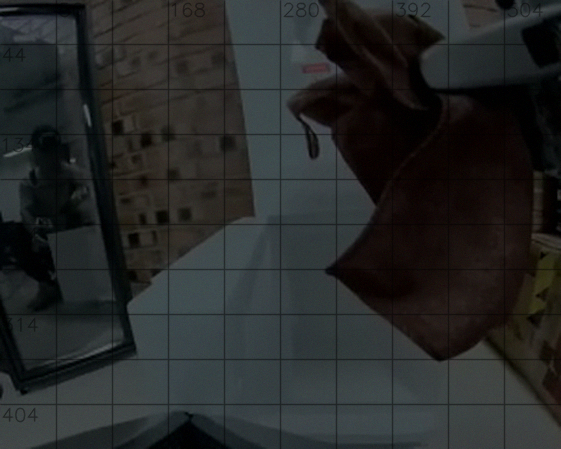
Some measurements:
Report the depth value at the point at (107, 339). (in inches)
Around 24.4 inches
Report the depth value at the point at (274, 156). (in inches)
Around 13.3 inches
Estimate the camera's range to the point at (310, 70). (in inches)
Around 13.6 inches
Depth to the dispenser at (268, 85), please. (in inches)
Around 13.2 inches
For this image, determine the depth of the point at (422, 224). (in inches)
Around 5.3 inches
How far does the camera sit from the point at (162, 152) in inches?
Around 29.4 inches
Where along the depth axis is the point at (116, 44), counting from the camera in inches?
Around 27.9 inches
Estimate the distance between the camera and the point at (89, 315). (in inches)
Around 23.2 inches
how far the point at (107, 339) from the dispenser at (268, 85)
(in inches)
Around 28.7 inches
